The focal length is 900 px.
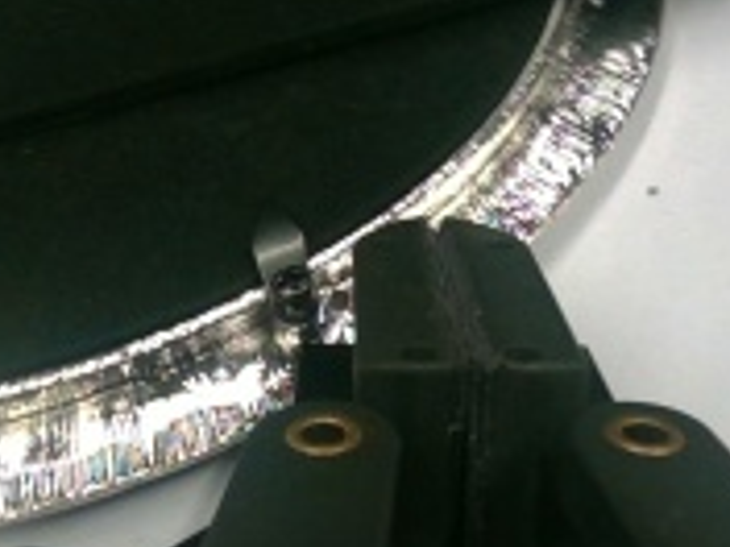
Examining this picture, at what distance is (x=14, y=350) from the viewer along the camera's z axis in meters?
0.10

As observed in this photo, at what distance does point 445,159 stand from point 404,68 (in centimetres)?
1.5

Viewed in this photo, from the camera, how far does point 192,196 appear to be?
0.11 metres

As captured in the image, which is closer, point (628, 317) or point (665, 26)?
point (628, 317)

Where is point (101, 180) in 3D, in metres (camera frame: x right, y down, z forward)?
(-0.031, -0.011, 0.108)

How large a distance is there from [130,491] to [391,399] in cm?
3.4

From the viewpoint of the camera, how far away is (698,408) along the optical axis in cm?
11.0

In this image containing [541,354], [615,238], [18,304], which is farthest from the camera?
[615,238]

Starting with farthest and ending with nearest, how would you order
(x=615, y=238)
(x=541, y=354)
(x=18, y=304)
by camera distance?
1. (x=615, y=238)
2. (x=18, y=304)
3. (x=541, y=354)

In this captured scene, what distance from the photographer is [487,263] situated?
0.09m

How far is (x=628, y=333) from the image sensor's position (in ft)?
0.38

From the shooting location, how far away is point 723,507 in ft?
0.20

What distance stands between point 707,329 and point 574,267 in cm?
1.9

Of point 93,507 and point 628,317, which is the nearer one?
point 93,507

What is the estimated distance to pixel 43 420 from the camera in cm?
9.4

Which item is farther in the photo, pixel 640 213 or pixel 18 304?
pixel 640 213

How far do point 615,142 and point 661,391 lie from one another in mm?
39

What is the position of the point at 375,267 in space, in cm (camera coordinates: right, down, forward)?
(0.1, 0.0, 9.1)

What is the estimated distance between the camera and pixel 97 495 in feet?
0.30

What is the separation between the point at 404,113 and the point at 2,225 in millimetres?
50

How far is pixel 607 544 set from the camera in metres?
0.06

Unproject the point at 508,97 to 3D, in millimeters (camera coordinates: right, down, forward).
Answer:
(18, -22, 117)

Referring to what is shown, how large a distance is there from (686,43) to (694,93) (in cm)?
1.0
